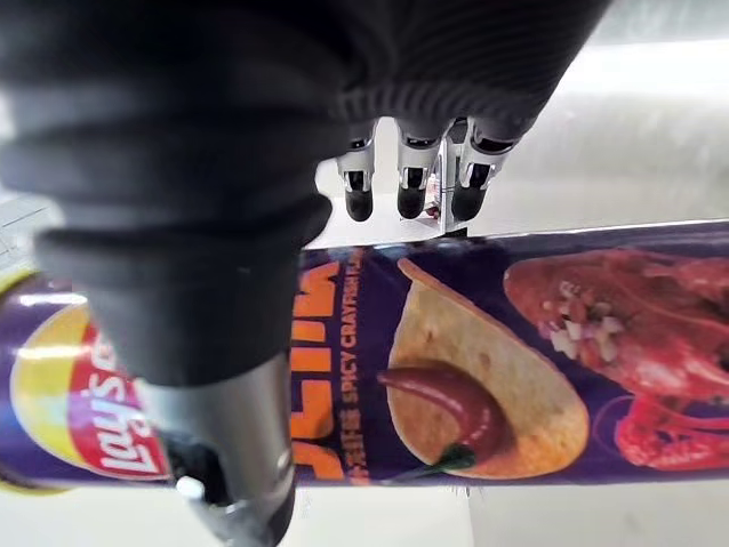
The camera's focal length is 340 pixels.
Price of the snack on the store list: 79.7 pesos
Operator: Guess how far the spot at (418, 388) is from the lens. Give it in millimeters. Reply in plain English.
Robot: The spot at (418, 388) has a depth from the camera of 89 mm.
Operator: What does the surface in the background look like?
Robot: It is a plain, pale white or light grey surface.
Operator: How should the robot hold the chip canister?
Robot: Grip it gently but firmly around its round body so it doesn't get dented or roll away.
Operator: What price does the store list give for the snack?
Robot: 79.7 pesos
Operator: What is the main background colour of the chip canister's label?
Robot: Dark purple
